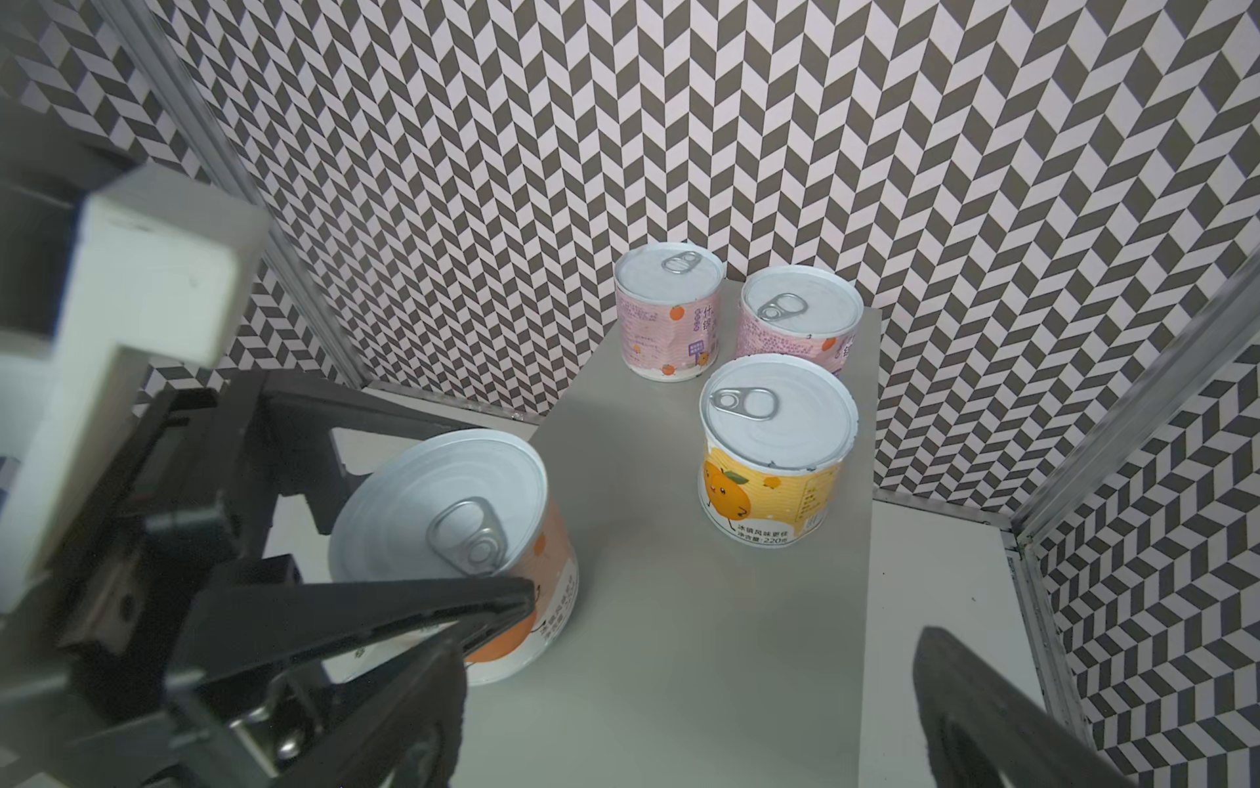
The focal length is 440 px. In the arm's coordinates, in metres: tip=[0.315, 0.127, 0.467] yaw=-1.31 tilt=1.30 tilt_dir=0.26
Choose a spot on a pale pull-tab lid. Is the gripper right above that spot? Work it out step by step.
Pale pull-tab lid: pixel (466, 532)
Spot straight below the gripper: (673, 783)
Offset right in the picture: about -0.073 m
Offset up in the picture: about 0.055 m
Picture right, in the arm's axes = (cos(yaw), sin(yaw)) = (cos(-1.31), sin(-1.31)) = (0.258, -0.966)
Picture up, in the arm's axes = (-sin(yaw), cos(yaw)) = (0.966, 0.258)
Move = offset right * picture right + offset up * picture up = -0.073 * (0.258, -0.966) + 0.055 * (0.966, 0.258) = (0.034, 0.085) m
Goal = tip + move = (0.315, 0.127) + (0.034, 0.085) = (0.349, 0.212) m
Length of the move = sqrt(0.034^2 + 0.085^2) = 0.092 m
Lined up (within 0.02 m)? 0.092 >= 0.02, so no
